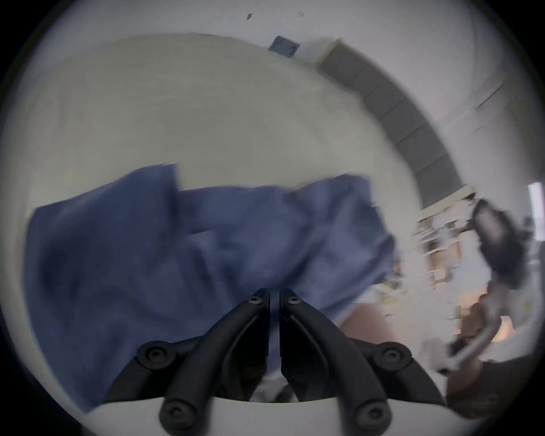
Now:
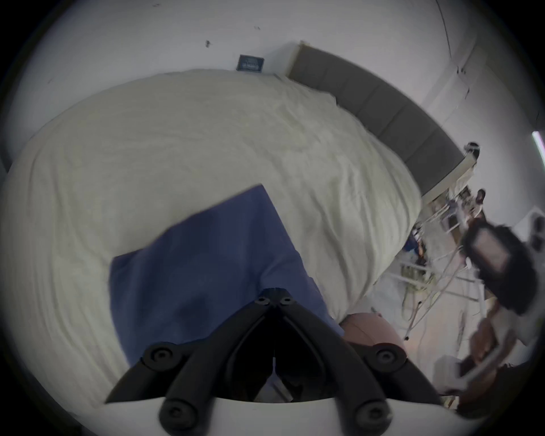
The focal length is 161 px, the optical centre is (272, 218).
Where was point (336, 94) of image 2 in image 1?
[364, 96]
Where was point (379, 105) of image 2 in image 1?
[401, 117]
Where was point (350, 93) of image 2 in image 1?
[376, 99]
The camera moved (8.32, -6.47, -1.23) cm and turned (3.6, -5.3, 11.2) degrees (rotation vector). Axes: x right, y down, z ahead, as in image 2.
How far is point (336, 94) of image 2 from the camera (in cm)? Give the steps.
Match in image 1: (364, 96)
Lens distortion: too large to triangulate
Estimated depth: about 60.9 cm
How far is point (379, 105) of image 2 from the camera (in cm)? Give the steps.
Match in image 1: (401, 117)
Lens distortion: too large to triangulate
Estimated depth: about 50.4 cm
